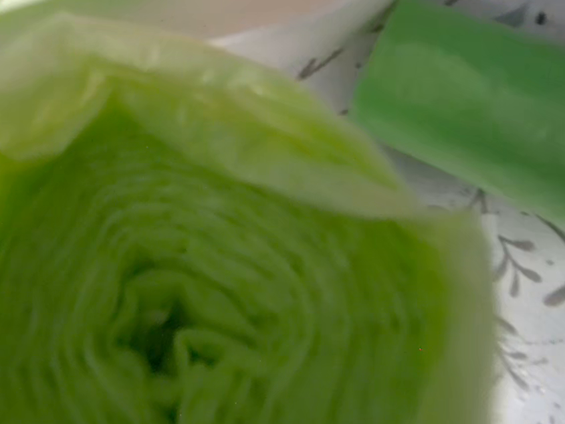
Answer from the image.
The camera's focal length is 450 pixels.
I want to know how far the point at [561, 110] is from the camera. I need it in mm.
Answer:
129 mm
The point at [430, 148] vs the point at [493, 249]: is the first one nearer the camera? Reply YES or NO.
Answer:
YES
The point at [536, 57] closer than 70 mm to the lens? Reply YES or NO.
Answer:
NO
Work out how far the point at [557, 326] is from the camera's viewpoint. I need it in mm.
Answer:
170 mm
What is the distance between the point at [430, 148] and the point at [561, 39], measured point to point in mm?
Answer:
60 mm
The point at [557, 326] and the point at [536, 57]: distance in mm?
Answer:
84 mm
